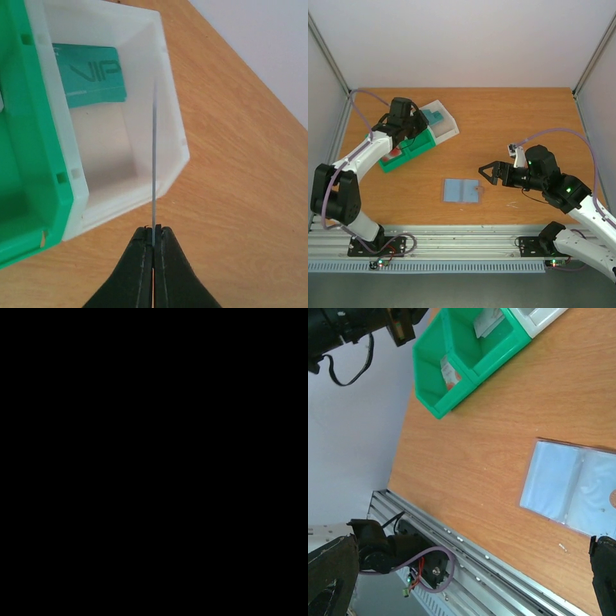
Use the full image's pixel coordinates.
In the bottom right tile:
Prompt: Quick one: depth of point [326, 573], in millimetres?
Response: Roughly 77 mm.

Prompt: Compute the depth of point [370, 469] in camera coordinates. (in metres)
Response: I'd say 0.764 m.

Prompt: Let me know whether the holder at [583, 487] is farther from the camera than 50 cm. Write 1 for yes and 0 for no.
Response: 0

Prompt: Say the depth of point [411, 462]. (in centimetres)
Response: Approximately 64.2 cm.

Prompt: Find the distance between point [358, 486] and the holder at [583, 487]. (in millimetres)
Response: The distance is about 645 mm.

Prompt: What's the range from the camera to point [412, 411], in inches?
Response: The depth is 27.1 in.

